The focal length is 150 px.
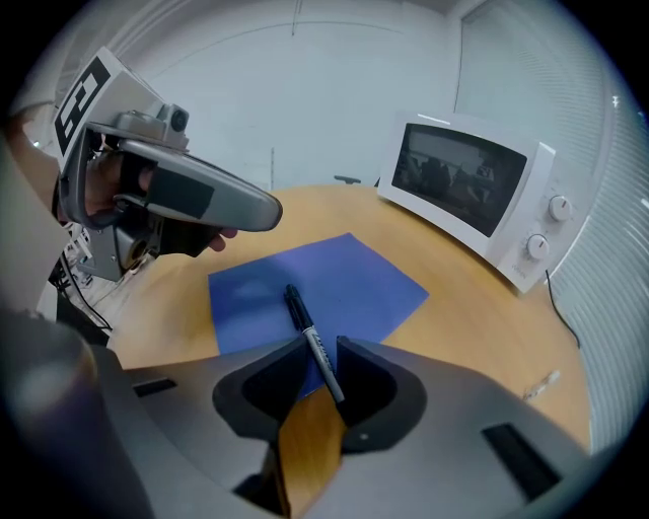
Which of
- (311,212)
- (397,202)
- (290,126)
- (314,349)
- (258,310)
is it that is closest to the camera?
(314,349)

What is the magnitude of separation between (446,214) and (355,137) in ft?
4.23

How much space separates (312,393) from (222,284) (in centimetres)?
13.7

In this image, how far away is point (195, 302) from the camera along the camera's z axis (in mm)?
127

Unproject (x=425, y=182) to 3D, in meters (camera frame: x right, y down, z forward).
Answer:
(0.229, -0.179, 0.287)

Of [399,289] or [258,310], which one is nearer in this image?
[258,310]

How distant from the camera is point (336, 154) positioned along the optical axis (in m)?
1.22

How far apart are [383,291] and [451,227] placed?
253 millimetres

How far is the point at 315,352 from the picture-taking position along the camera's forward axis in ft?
0.35

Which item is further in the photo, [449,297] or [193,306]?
[449,297]

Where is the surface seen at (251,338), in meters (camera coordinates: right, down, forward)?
(-0.059, 0.063, 0.112)

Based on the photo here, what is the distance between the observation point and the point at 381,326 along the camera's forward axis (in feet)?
0.42

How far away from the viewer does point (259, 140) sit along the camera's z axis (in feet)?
3.89

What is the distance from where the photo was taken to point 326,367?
0.10 metres

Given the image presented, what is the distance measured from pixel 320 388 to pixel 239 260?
16.7cm

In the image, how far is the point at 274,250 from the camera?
0.20 m

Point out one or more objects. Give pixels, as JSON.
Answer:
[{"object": "white microwave", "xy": [471, 193]}, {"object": "marker", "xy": [309, 335]}]

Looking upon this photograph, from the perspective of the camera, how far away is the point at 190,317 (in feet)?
0.37
